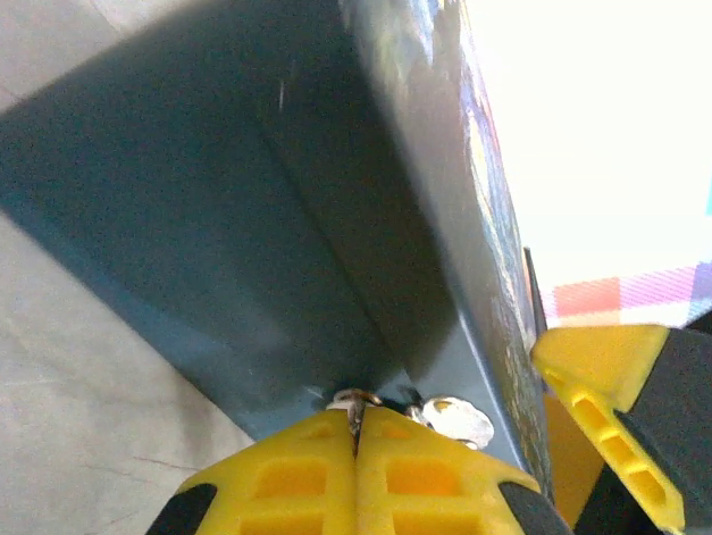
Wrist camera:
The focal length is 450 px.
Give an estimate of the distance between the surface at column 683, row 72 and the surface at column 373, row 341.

The surface at column 683, row 72 and the surface at column 373, row 341 sit about 46.7 cm from each other.

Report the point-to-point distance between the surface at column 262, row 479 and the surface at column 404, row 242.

The real-world distance between the surface at column 262, row 479 and the surface at column 404, row 242 is approximately 4.3 cm.

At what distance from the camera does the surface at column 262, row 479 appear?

The distance from the camera to the surface at column 262, row 479 comes out to 6.9 cm.

